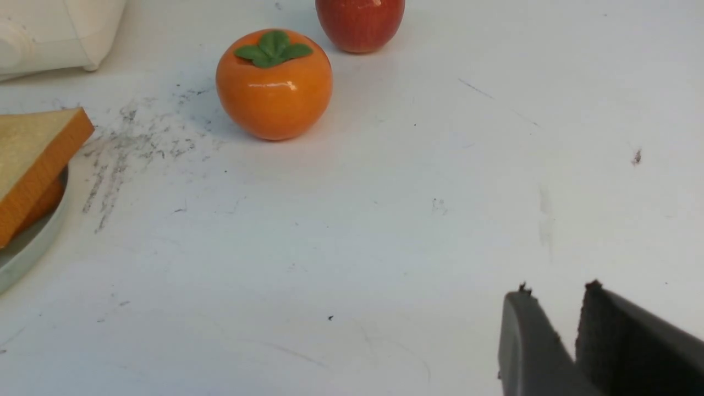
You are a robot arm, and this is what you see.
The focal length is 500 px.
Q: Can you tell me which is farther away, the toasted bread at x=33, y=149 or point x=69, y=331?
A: toasted bread at x=33, y=149
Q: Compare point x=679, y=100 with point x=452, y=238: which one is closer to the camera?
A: point x=452, y=238
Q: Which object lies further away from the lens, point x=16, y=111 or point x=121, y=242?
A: point x=16, y=111
